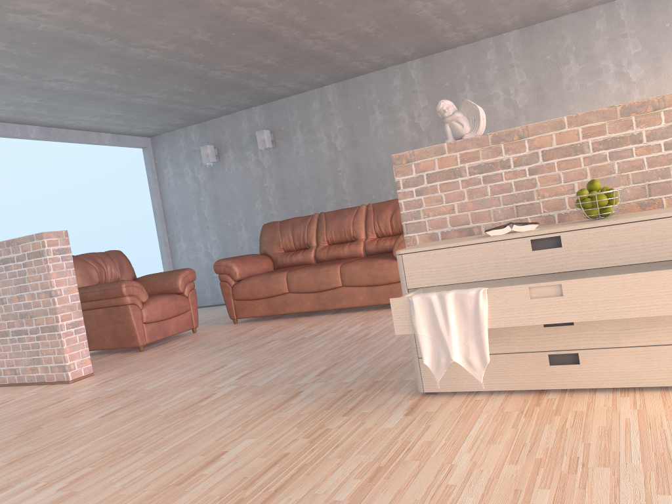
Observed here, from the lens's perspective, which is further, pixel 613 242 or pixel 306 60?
pixel 306 60

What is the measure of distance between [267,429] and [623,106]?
195 centimetres

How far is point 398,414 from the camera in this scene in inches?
88.0

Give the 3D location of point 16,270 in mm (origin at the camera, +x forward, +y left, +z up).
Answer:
(4137, 2274, -133)

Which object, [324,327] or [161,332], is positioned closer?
[324,327]

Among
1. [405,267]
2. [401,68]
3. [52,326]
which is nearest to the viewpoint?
[405,267]

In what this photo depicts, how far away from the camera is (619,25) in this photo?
18.2ft

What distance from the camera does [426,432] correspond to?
6.55 feet

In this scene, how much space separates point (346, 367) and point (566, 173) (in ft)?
4.89

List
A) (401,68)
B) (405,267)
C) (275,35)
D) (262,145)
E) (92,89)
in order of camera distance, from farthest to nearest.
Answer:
(262,145) > (401,68) > (92,89) > (275,35) > (405,267)

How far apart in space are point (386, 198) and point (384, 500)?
5.37 meters

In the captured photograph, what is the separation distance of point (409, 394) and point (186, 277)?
11.6 feet

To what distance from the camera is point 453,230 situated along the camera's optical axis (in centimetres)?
274

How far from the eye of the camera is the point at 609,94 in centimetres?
564

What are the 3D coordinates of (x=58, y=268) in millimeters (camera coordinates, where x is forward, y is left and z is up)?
(4041, 1930, -116)

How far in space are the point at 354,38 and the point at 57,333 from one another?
356 centimetres

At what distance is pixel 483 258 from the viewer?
2234 mm

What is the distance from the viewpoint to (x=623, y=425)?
179cm

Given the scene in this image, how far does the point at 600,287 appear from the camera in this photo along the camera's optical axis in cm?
187

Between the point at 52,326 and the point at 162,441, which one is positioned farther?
the point at 52,326

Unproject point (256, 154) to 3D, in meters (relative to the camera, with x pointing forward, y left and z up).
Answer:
(7.45, 1.01, 1.25)

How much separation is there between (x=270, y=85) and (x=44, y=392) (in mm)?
4048

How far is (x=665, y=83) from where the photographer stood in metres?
5.43
